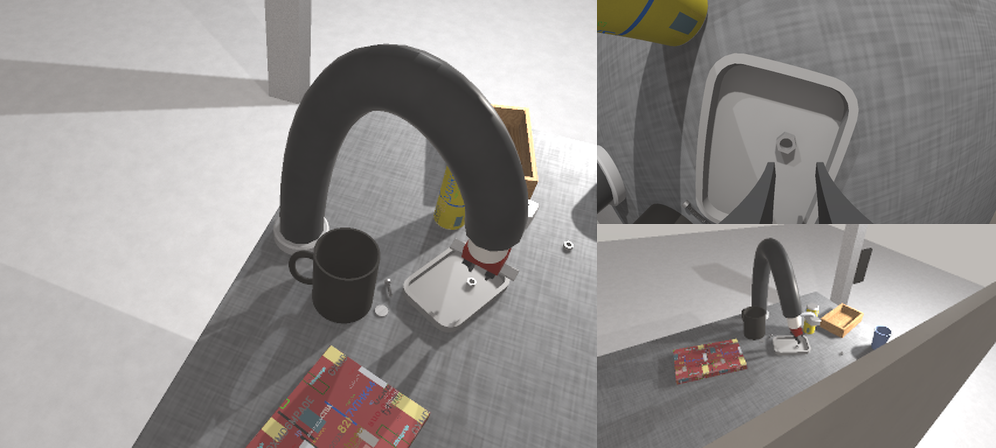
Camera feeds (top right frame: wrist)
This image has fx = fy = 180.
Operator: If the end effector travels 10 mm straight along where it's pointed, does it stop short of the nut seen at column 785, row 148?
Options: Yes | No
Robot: Yes
